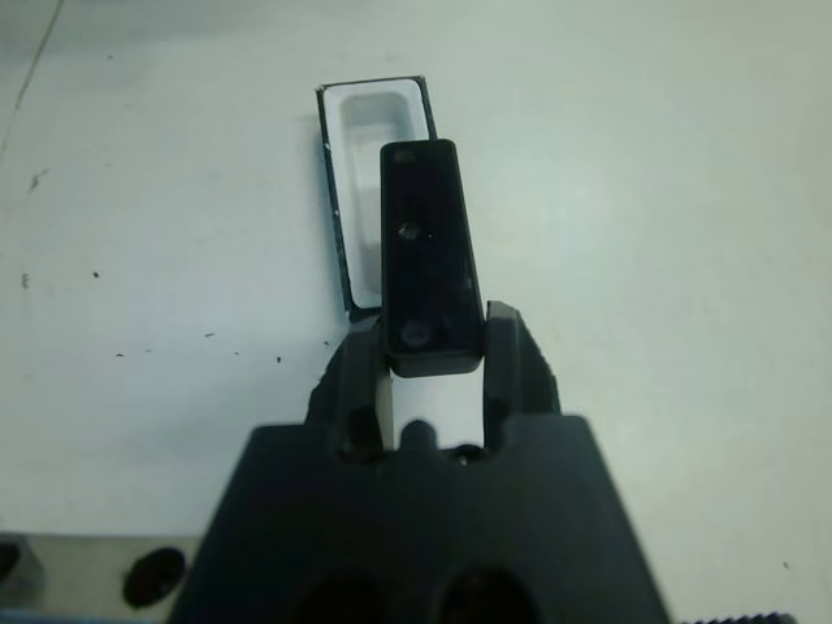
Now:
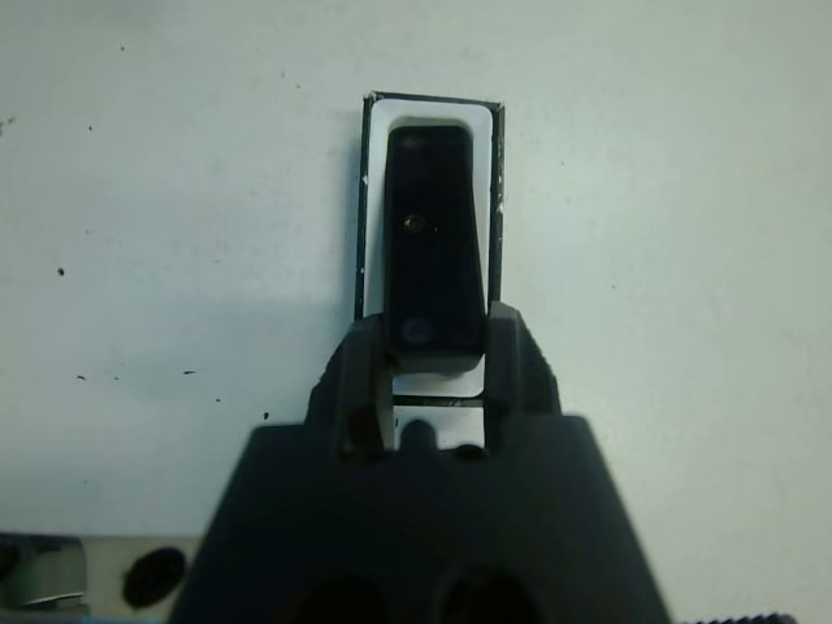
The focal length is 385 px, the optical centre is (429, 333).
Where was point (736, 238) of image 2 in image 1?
[647, 137]
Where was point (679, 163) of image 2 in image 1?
[581, 92]
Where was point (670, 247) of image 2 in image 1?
[592, 155]
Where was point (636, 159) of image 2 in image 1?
[544, 96]
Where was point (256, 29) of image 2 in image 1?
[225, 69]
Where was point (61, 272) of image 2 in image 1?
[95, 273]
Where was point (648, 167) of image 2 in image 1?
[556, 100]
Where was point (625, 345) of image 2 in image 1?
[577, 238]
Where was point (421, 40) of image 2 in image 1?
[353, 51]
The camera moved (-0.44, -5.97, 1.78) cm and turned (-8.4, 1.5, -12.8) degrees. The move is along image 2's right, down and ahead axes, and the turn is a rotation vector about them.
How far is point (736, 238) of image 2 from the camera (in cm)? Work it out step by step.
Same point in image 1: (647, 137)
Lens distortion: small
Without the rotation = (647, 137) rotated by (8.4, -1.5, 12.8) degrees = (697, 122)
Shift in y = 122 - 238 = -116 px
Pixels from centre = 122 - 333 = -211 px
Depth = (focal length · move down - pixels from centre · move ahead) / shift = (385 · (-5.97) - (-211) · 1.78) / (-116) = (-2298.45 - (-375.58)) / (-116) = -1922.87 / (-116) = 16.6 cm
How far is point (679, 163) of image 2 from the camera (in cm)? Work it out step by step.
Same point in image 1: (581, 92)
Lens distortion: small
Without the rotation = (581, 92) rotated by (8.4, -1.5, 12.8) degrees = (645, 54)
Shift in y = 54 - 163 = -109 px
Pixels from centre = 54 - 333 = -279 px
Depth = (focal length · move down - pixels from centre · move ahead) / shift = (385 · (-5.97) - (-279) · 1.78) / (-109) = (-2298.45 - (-496.62)) / (-109) = -1801.83 / (-109) = 16.5 cm
